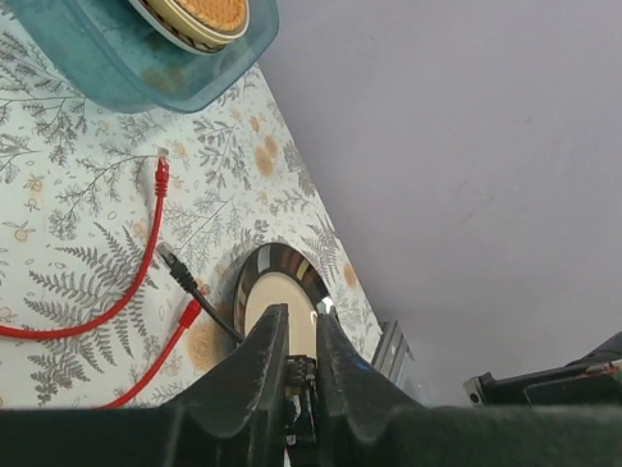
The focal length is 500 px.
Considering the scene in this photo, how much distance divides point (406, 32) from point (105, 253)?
50.4cm

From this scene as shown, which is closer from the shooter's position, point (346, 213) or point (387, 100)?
point (387, 100)

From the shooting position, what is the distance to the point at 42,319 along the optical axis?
1.102 feet

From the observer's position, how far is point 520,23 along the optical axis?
644 millimetres

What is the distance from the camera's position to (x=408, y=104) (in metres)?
0.724

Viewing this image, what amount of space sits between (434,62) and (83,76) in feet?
1.545

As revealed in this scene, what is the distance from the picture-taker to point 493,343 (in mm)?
833

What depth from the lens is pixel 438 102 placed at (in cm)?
71.1

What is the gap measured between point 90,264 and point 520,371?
2.356 feet

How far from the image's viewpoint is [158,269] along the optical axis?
442 mm

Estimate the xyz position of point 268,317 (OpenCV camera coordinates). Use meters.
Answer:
(-0.011, 0.023, 0.133)

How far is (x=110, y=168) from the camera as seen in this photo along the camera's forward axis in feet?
1.407

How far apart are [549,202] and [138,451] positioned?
768mm

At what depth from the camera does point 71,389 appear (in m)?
0.337

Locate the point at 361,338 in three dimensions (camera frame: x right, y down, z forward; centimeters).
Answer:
(7.7, 16.0, 76.1)

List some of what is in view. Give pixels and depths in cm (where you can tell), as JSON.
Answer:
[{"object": "red cable", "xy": [100, 319]}, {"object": "black plug", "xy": [169, 257], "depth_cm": 45.8}]

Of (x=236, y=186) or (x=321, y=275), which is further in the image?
(x=321, y=275)

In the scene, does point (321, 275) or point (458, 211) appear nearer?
point (321, 275)
